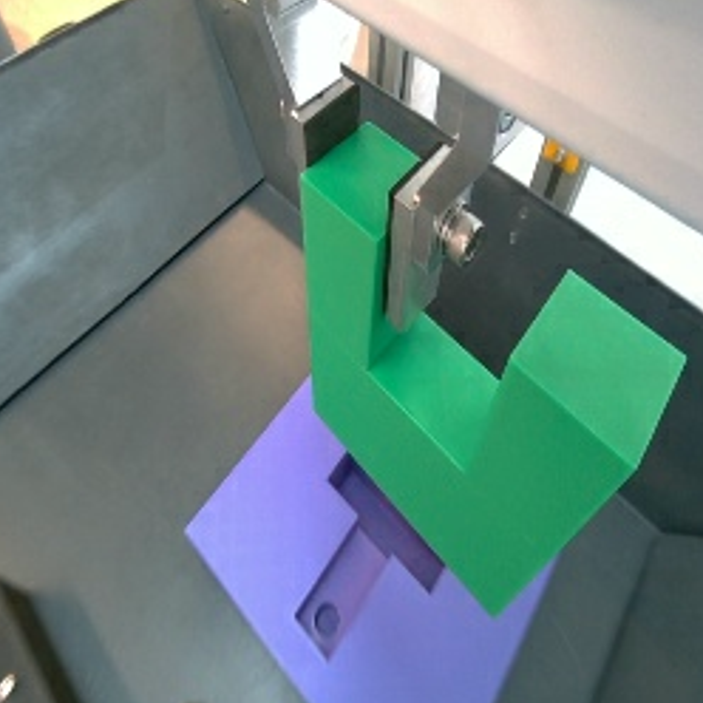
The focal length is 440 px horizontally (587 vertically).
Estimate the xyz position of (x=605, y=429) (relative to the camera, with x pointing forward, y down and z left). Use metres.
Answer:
(0.092, 0.012, -0.053)

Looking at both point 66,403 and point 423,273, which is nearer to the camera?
point 423,273

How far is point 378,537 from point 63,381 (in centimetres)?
35.0

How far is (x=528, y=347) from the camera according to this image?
0.332 ft

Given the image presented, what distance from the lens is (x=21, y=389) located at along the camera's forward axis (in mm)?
452

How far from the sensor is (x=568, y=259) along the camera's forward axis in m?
0.371

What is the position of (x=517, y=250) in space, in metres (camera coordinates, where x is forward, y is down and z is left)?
(0.403, -0.068, -0.150)

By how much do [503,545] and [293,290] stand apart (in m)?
0.407

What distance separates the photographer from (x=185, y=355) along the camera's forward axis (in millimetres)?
476

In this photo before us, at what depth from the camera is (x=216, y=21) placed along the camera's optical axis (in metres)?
0.532

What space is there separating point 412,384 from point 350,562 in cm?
23.9

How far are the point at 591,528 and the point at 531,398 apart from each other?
0.372 m

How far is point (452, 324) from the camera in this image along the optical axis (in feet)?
1.625

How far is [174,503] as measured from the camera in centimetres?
40.6

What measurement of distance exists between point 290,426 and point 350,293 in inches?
10.26

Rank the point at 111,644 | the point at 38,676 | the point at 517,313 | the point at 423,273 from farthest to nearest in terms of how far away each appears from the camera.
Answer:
the point at 517,313, the point at 111,644, the point at 38,676, the point at 423,273

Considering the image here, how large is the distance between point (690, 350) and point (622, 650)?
0.614 ft

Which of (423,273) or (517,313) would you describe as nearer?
(423,273)

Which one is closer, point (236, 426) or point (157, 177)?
point (236, 426)

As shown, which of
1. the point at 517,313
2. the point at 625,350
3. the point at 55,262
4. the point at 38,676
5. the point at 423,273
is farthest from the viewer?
the point at 55,262

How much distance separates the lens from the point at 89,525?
395 millimetres

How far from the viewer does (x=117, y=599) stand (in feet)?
1.212

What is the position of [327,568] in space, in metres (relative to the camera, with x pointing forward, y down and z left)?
(0.341, 0.126, 0.019)
